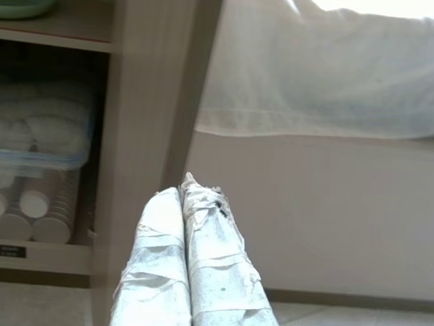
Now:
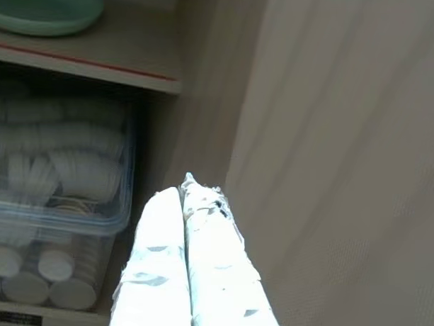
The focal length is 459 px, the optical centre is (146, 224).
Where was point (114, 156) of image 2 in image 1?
[77, 121]
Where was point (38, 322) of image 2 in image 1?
[23, 253]
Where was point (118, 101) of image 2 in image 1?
[83, 83]
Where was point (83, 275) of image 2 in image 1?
[58, 214]
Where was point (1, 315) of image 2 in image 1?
out of view
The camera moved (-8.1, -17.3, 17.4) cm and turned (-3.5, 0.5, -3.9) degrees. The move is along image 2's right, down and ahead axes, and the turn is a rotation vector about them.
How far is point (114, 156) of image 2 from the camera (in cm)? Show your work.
Same point in image 1: (77, 121)
Lens distortion: small
Without the rotation = (77, 121) rotated by (3.5, -0.5, 3.9) degrees = (80, 86)
Parallax in y = 86 - 156 = -70 px
Pixels from centre = 86 - 224 = -138 px
Depth = (focal length × move down - pixels from centre × move ahead) / parallax = (459 × (-17.3) - (-138) × 17.4) / (-70) = (-7940.7 - (-2401.2)) / (-70) = -5539.5 / (-70) = 79.1 cm
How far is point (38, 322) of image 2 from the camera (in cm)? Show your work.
Same point in image 1: (23, 253)
Lens distortion: small
Without the rotation = (23, 253) rotated by (3.5, -0.5, 3.9) degrees = (18, 216)
Parallax in y = 216 - 322 = -106 px
Pixels from centre = 216 - 224 = -8 px
Depth = (focal length × move down - pixels from centre × move ahead) / parallax = (459 × (-17.3) - (-8) × 17.4) / (-106) = (-7940.7 - (-139.2)) / (-106) = -7801.5 / (-106) = 73.6 cm
